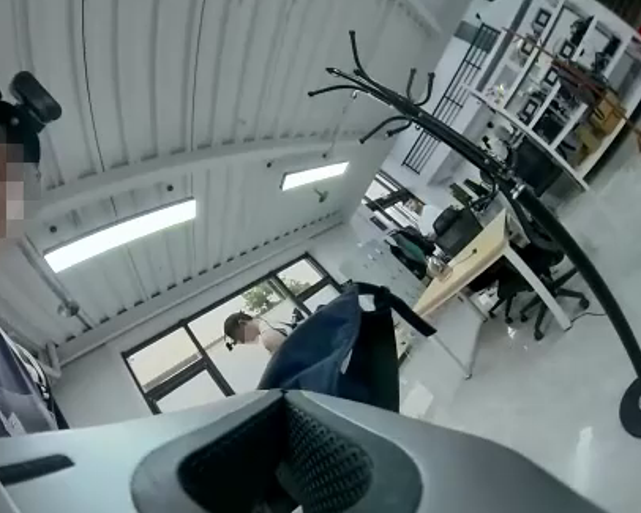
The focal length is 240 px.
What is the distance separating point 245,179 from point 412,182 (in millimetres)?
7139

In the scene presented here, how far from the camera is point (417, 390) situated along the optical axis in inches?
95.68

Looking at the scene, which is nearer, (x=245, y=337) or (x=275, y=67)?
(x=245, y=337)

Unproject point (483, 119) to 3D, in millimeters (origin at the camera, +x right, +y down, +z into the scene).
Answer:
(5457, -4573, 6827)

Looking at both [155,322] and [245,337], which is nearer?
[245,337]

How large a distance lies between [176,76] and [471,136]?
9072 millimetres

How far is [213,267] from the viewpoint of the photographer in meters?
3.460

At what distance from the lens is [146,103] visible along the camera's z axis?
130.5 centimetres

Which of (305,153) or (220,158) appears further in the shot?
(305,153)

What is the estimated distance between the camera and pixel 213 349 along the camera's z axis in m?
3.084

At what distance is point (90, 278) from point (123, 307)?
80.5cm

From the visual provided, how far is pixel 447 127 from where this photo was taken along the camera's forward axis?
2.339 ft

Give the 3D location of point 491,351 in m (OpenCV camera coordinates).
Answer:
(1.604, 0.828, 1.909)

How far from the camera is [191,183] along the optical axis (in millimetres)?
2133

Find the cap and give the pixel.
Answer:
(340, 344)

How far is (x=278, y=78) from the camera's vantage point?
199.7 cm

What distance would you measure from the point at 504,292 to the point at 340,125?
2.843 meters

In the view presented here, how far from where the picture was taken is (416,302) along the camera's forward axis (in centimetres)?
422.3
